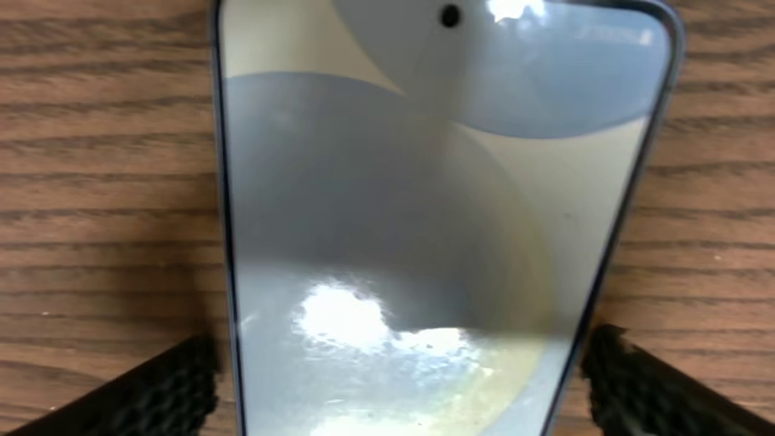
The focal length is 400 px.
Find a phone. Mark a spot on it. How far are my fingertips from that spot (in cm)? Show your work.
Where the fingertips would meet: at (384, 357), depth ≈ 9.5 cm
Phone: at (436, 218), depth ≈ 7.5 cm
Ahead = object depth - fingertip depth = 7.5 - 9.5 = -2.0 cm
Right of the fingertips ≈ 1.0 cm
Down from the fingertips ≈ -3.4 cm
Distance = √(ahead² + right² + down²) = √((-2.0)² + 1.0² + (-3.4)²) = 4.1 cm
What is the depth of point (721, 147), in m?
0.077
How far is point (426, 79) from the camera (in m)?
0.065
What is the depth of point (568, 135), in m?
0.070
